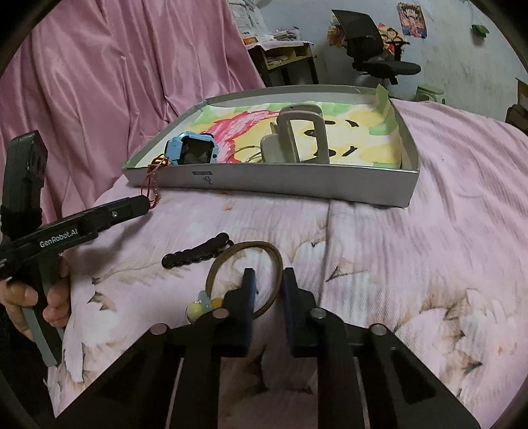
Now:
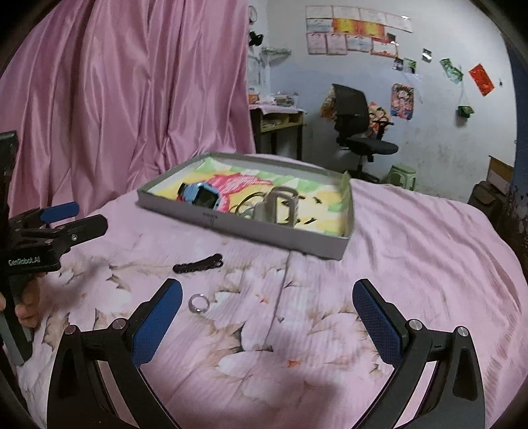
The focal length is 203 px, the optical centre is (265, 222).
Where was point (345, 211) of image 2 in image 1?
[393, 132]
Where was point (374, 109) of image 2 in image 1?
[385, 30]
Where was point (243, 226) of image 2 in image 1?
[252, 177]
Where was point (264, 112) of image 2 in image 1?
[265, 49]
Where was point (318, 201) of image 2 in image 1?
[354, 124]
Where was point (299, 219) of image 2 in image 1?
[333, 151]
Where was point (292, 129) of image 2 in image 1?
[302, 62]
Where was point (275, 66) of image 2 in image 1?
[264, 7]
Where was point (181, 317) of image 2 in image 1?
hidden
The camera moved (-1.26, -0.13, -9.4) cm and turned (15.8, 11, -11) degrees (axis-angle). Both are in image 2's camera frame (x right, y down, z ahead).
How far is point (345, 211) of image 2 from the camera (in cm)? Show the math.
Match in image 1: (393, 132)
Lens distortion: too large to triangulate
Depth by eye ≈ 31.9 cm
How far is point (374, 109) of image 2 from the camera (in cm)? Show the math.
Match in image 1: (385, 30)
Lens distortion: too large to triangulate
Depth by eye ≈ 158.2 cm
